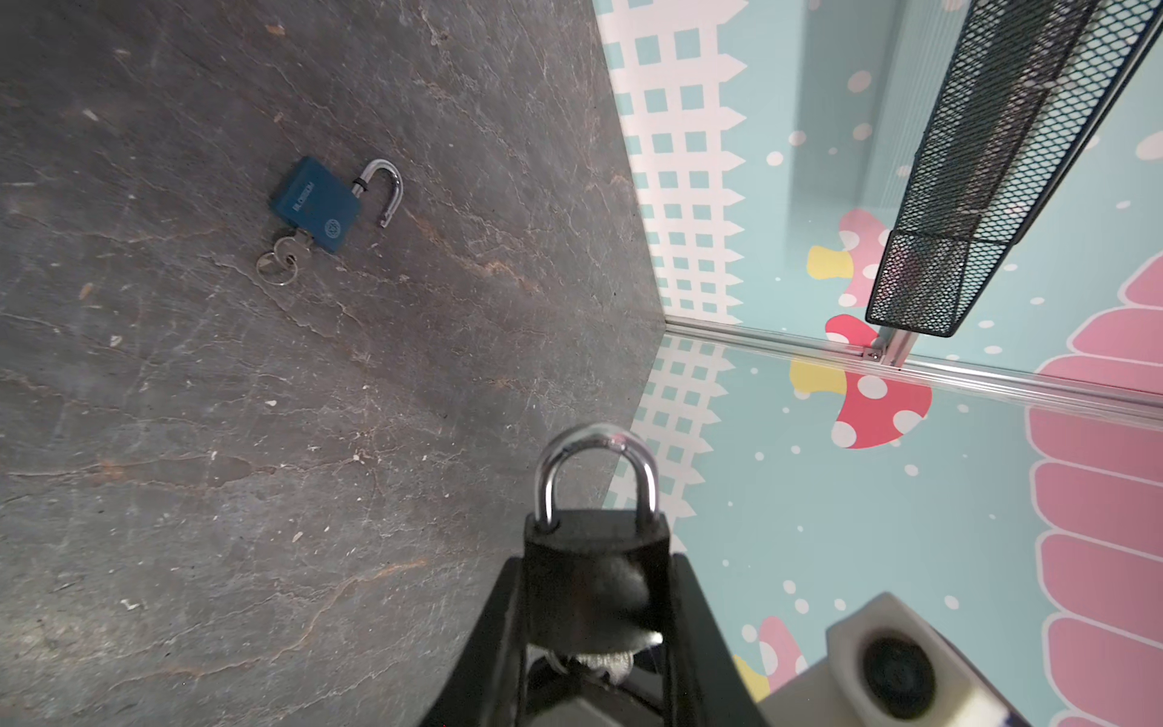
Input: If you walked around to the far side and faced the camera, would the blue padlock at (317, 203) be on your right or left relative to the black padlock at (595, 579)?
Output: Right.
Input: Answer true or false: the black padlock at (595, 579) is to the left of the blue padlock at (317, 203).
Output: False.
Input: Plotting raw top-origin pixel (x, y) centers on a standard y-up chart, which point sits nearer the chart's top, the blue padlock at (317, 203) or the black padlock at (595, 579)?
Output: The black padlock.
